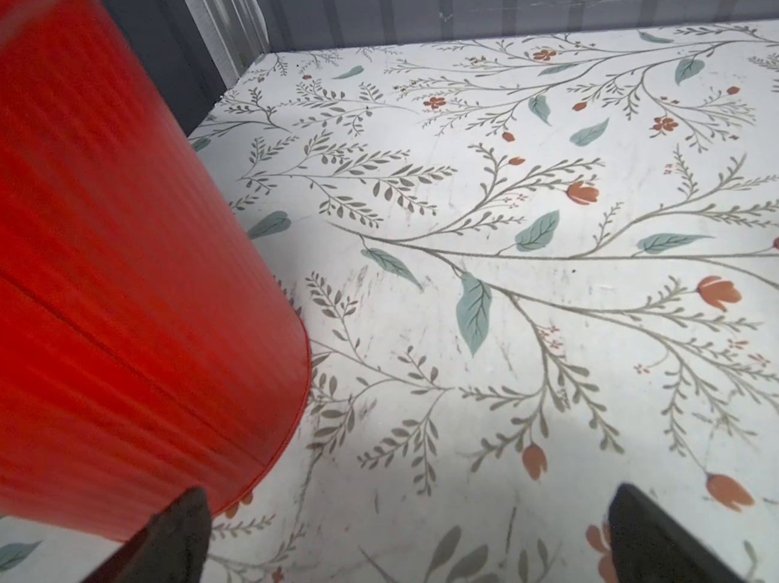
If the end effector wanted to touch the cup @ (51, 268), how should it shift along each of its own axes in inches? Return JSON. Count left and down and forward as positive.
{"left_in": 2.5, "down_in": -2.2, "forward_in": 0.2}
